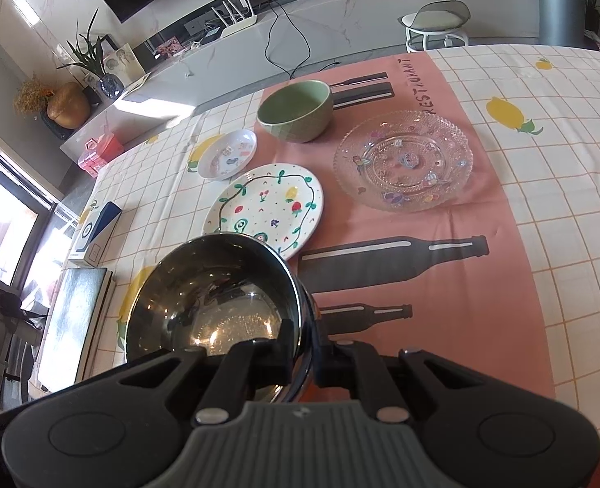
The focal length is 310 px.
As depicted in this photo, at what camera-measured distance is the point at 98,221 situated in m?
0.439

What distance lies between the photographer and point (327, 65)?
1256mm

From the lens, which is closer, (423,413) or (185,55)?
(423,413)

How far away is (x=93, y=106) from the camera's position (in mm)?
1665

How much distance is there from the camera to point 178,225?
1.279 ft

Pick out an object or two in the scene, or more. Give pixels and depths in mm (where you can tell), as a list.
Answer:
- pink placemat (451, 265): 233 mm
- clear glass plate (402, 160)
- green bowl (296, 109)
- white fruit-painted plate (268, 207): 332 mm
- small white sticker dish (226, 154): 425 mm

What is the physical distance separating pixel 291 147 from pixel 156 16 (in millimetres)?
1633

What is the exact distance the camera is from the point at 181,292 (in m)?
0.186

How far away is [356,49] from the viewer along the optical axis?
122.4cm

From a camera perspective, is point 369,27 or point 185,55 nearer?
point 369,27

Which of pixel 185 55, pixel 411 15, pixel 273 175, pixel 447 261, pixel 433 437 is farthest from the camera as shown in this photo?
pixel 185 55

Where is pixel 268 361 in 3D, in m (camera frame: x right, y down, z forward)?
(-0.010, 0.036, 0.089)

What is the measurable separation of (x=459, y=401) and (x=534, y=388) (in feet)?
0.602

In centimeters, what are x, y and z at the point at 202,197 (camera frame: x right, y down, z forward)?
(-13.2, -6.4, 40.1)

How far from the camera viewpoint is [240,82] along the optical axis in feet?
4.622

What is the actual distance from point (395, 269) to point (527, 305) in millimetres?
118

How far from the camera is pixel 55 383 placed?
1.032 ft

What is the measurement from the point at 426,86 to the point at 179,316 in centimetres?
40.0
